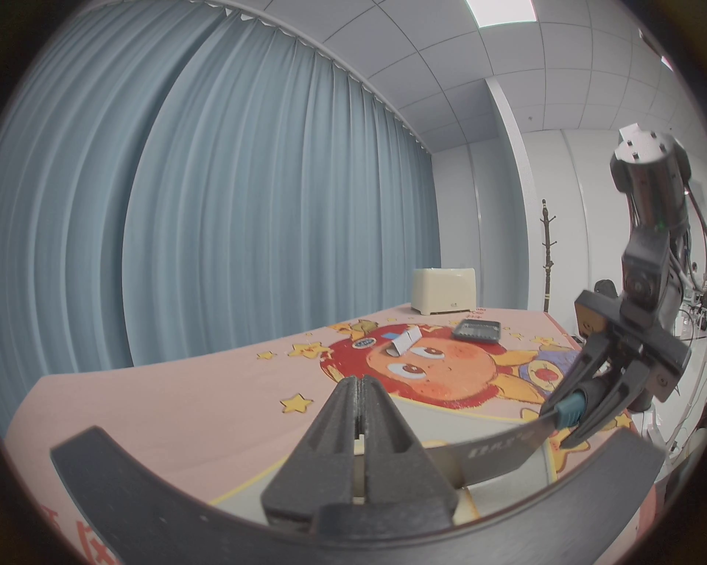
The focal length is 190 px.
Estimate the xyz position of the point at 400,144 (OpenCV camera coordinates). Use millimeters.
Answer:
(545, -1561, 1850)

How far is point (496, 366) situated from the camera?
0.239 m

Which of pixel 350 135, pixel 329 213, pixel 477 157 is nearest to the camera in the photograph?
pixel 329 213

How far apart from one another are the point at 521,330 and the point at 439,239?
2.552m

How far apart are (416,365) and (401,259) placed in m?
1.583

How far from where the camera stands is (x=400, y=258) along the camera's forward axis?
178.3cm

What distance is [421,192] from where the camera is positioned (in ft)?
7.180

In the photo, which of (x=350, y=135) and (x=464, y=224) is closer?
(x=350, y=135)

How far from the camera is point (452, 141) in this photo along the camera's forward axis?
2.211 m

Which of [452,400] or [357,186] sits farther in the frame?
[357,186]

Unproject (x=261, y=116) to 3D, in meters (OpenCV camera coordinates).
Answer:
(-0.502, -0.918, 0.789)

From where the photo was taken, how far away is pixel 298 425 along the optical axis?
0.157 meters

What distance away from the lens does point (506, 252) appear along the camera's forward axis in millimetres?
2021

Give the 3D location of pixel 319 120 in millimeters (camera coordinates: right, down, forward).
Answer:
(-218, -1104, 1050)

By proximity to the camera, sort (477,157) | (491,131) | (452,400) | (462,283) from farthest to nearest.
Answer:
(477,157) > (491,131) > (462,283) > (452,400)

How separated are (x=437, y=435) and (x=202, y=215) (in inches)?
39.54

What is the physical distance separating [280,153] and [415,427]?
1.192 meters

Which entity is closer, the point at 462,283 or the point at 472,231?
the point at 462,283

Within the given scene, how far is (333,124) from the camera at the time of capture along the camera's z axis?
1.122m

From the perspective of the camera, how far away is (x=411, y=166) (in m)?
2.029

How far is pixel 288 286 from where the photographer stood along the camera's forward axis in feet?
3.216

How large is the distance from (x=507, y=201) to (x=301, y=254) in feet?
8.646

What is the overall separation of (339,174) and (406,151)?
1.338 m
